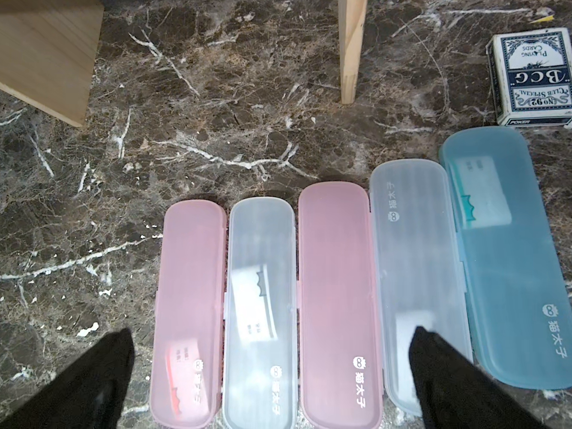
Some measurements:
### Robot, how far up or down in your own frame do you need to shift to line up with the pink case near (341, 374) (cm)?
Roughly 18.6 cm down.

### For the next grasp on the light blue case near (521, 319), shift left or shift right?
Right!

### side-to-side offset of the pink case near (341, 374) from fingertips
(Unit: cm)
Approximately 6.8 cm to the right.

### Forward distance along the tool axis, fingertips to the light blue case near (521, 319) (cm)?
It's 11.3 cm.

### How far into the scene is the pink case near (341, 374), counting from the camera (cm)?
It's about 27.1 cm away.

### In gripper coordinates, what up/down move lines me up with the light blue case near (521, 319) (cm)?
Go 12.5 cm down.

